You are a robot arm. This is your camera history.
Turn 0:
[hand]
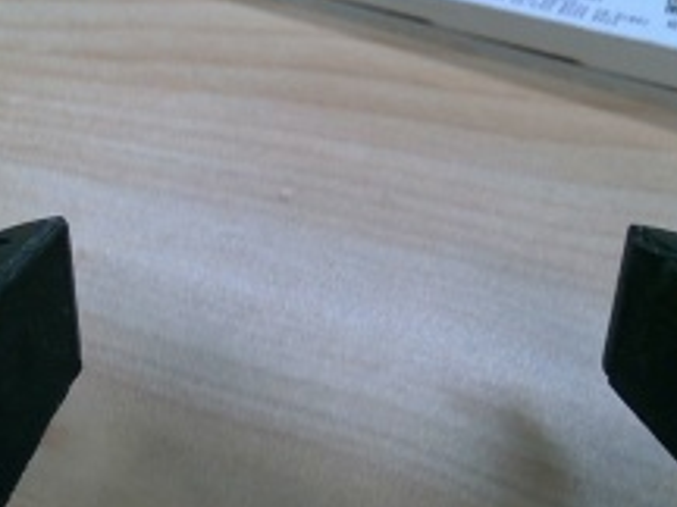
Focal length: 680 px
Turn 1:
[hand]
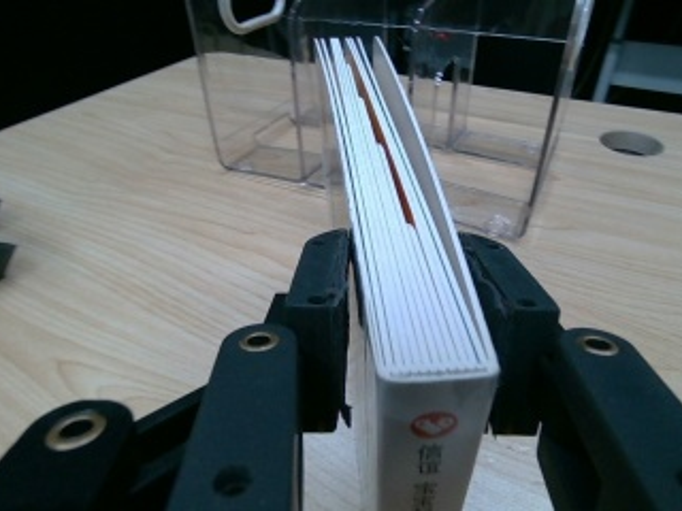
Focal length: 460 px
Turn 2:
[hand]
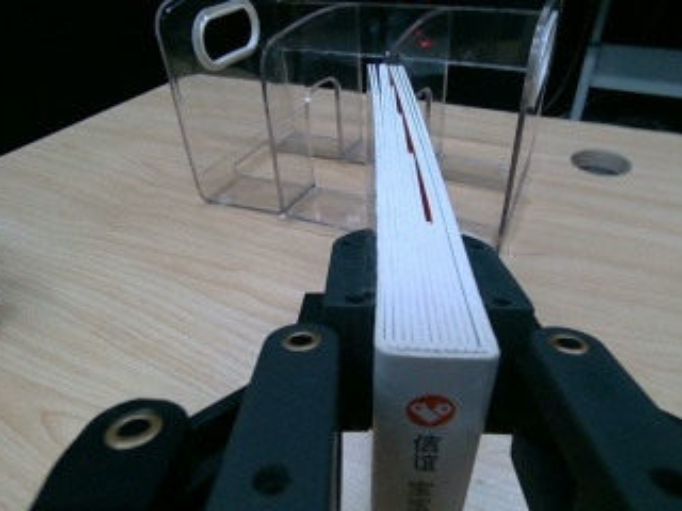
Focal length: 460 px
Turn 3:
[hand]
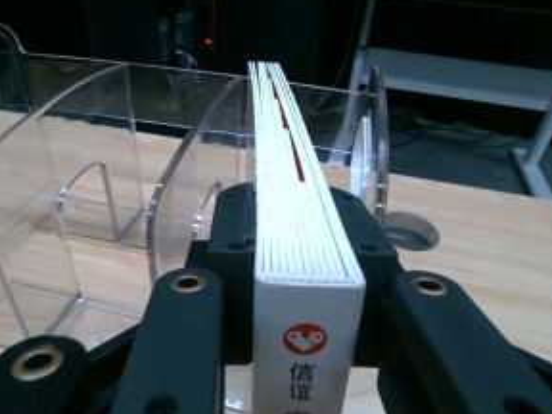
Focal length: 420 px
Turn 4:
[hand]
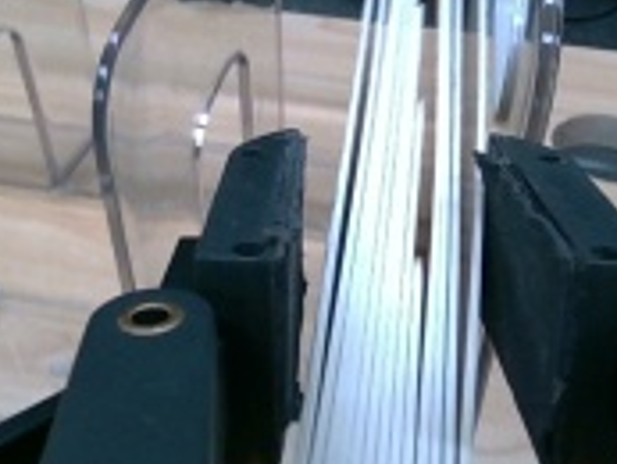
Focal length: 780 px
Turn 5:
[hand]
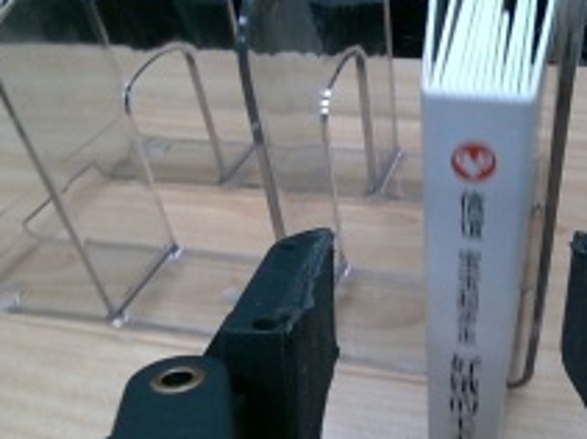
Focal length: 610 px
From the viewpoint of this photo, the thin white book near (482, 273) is 0.102 metres away.
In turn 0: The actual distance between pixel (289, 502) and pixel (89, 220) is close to 0.065 metres.
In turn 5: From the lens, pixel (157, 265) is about 0.269 metres away.
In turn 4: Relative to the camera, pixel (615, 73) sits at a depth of 0.371 metres.
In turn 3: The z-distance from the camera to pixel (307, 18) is 1.625 metres.
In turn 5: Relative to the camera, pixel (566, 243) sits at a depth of 0.245 metres.
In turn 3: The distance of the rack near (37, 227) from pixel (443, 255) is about 0.279 metres.
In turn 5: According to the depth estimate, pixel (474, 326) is 0.110 metres from the camera.
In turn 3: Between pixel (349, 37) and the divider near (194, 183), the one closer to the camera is the divider near (194, 183).
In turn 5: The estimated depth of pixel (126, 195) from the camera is 0.250 metres.
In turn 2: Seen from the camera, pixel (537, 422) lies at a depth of 0.069 metres.
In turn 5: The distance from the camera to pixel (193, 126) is 0.393 metres.
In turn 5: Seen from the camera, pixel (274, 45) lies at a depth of 0.176 metres.
